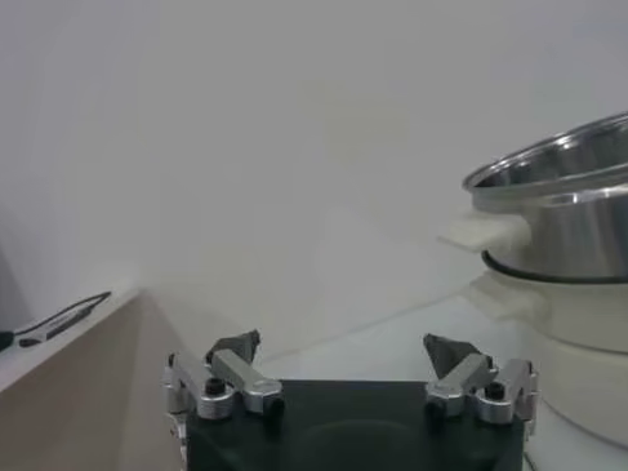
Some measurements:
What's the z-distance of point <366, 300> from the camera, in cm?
72.8cm or so.
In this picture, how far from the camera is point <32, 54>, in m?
Estimated at 0.691m.
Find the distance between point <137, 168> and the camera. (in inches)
Depth: 27.9in.
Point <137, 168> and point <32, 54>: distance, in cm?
It comes to 24.2cm.
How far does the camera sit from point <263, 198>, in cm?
Its depth is about 70.7cm.
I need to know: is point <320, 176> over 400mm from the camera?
Yes
